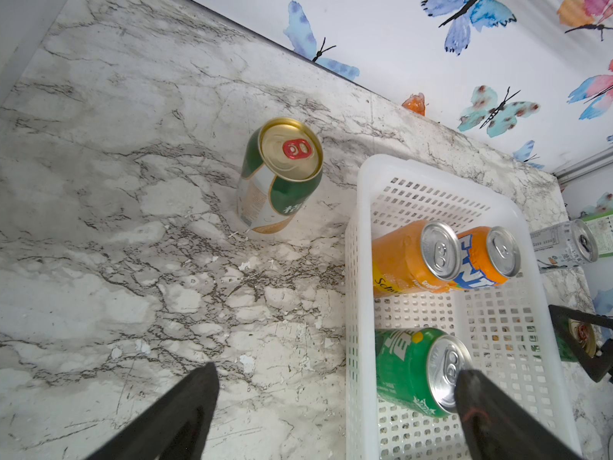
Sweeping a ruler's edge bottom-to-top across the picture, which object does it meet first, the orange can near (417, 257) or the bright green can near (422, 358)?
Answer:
the bright green can
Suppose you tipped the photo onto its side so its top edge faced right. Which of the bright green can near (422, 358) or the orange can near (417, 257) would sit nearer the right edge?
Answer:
the orange can
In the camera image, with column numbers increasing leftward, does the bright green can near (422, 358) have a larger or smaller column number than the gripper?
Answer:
smaller
